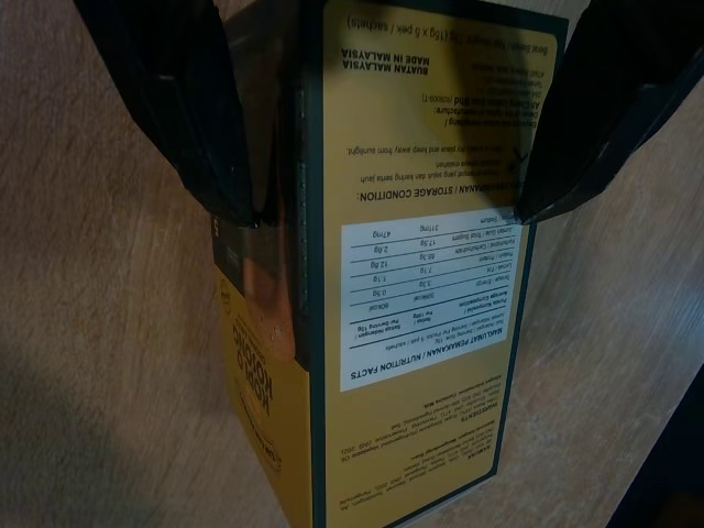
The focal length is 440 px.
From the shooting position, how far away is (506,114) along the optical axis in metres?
0.106

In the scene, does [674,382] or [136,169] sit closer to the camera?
[136,169]

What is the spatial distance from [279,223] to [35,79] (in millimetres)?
115

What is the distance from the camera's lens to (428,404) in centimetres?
12.4

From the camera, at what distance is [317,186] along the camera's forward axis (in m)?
0.088

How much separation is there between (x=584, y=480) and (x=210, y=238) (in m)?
0.269

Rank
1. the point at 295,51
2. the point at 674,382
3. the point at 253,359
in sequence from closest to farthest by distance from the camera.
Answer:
the point at 295,51 → the point at 253,359 → the point at 674,382

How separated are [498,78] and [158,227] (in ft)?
0.433

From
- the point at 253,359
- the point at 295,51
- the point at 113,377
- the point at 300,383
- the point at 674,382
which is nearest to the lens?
the point at 295,51

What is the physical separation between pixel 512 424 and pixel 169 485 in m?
0.182

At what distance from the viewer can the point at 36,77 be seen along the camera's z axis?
0.145 meters

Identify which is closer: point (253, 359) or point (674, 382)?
point (253, 359)

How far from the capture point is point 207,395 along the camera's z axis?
19.7cm

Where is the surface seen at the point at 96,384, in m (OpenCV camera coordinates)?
(-0.109, 0.049, 0.185)

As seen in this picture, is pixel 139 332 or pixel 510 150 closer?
pixel 510 150

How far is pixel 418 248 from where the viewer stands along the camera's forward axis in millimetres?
106

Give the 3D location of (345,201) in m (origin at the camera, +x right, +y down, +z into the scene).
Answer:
(-0.001, -0.015, 0.092)

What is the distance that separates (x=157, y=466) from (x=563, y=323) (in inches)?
8.46

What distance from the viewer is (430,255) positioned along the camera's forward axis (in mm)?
108

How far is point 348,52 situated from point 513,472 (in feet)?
0.840

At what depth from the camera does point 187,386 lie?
194mm

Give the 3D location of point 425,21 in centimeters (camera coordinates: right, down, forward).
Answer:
(1.5, -5.1, 8.8)

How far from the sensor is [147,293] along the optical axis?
17.7 centimetres
